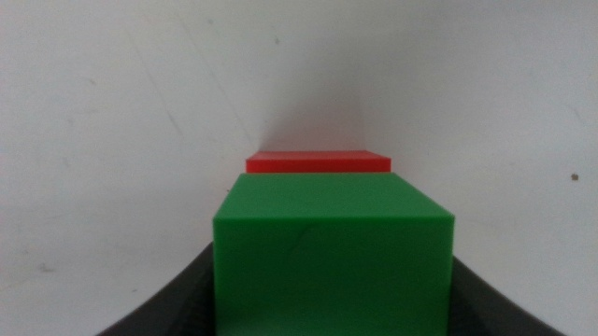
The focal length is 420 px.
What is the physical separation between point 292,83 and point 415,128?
60 mm

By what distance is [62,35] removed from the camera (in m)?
0.182

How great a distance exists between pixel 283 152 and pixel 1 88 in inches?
4.92

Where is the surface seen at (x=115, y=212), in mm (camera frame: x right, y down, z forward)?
(-83, 21, 192)

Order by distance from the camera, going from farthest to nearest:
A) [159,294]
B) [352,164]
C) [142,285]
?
[142,285] → [352,164] → [159,294]

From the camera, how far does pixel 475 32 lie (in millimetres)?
190

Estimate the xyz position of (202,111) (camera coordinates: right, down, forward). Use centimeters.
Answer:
(-4.3, -2.5, 18.8)

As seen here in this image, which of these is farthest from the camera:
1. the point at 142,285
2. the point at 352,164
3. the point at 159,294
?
the point at 142,285

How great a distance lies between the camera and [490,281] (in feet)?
0.668

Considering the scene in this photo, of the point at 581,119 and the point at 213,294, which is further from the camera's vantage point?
the point at 581,119

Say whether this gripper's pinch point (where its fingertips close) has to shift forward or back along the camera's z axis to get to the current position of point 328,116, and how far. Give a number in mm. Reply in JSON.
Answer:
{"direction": "forward", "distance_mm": 73}

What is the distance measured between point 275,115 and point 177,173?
52mm

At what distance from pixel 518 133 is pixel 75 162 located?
201 millimetres

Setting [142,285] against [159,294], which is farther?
[142,285]

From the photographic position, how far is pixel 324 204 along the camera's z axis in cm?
10.9

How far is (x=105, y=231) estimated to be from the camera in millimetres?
193

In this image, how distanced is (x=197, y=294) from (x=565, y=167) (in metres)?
0.184

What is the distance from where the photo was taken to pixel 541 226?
201 millimetres

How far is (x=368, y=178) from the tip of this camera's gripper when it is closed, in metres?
0.045

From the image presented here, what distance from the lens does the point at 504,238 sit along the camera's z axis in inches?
7.93

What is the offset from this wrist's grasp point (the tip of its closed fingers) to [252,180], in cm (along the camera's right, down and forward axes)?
(-2.3, -2.7, 2.7)

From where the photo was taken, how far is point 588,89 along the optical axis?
0.195 m

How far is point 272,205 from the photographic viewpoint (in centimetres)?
10.8

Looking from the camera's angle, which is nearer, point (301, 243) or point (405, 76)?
point (301, 243)

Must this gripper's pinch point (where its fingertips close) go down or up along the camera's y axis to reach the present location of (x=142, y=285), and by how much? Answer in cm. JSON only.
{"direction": "down", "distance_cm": 2.3}

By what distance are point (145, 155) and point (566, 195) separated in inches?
7.70

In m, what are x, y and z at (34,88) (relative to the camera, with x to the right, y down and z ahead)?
(-0.115, -0.034, 0.184)
